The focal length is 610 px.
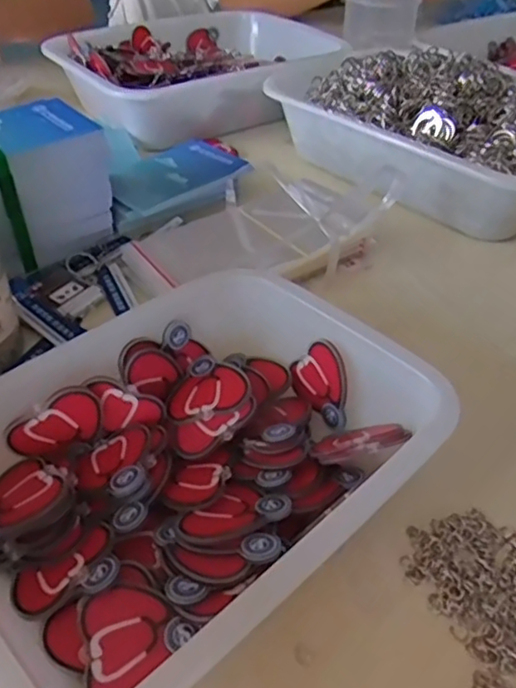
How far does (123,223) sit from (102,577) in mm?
339

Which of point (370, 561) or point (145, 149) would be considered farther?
point (145, 149)

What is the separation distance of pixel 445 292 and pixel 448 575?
0.262 m

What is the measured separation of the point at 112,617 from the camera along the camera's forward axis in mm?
279

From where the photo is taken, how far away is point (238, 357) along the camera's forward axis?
0.414 metres

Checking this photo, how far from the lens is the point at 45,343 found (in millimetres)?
439

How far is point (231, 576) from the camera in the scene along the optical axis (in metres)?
0.283

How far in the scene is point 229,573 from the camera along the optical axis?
0.283 metres

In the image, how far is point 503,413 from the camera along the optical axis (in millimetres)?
430

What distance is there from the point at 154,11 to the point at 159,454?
1392 mm

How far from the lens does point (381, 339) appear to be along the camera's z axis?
1.172 ft

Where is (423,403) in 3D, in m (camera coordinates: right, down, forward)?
(0.090, 0.032, 0.333)

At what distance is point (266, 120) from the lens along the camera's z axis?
0.710 meters

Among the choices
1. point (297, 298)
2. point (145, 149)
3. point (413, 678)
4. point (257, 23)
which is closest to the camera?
point (413, 678)

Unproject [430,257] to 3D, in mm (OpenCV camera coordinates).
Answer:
(150, -76, 530)

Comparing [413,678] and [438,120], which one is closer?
[413,678]

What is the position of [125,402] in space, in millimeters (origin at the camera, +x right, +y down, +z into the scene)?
(-76, 33, 354)

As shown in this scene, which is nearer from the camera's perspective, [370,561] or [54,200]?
[370,561]

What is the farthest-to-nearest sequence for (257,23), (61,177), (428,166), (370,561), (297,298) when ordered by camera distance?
(257,23), (428,166), (61,177), (297,298), (370,561)

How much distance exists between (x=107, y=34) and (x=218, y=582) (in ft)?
2.435

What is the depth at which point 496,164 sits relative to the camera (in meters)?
0.520

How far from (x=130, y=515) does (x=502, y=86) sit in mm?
552

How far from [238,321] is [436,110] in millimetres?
302
